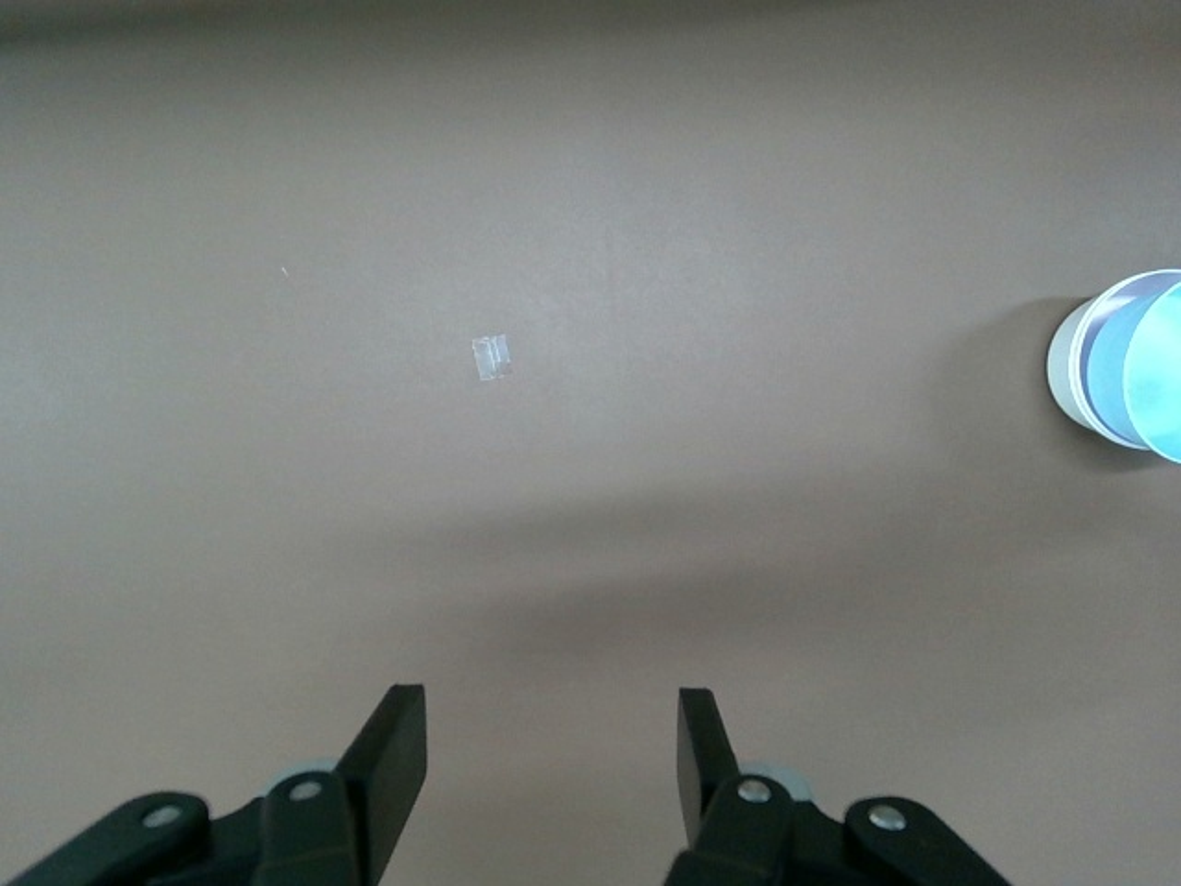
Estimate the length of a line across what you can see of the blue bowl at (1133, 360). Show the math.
Real size: about 8.9 cm
Opposite edges: (1133, 301), (1133, 442)
Apparent size = 442 - 301 = 141 px
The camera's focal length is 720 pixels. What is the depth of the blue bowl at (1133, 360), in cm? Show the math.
Depth = focal length * real size / apparent size = 720 * 8.9 / 141 = 45.4 cm
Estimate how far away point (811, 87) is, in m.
0.502
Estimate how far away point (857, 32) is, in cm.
49.9
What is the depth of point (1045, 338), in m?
0.515
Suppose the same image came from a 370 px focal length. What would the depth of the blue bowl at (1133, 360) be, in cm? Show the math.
Depth = focal length * real size / apparent size = 370 * 8.9 / 141 = 23.4 cm
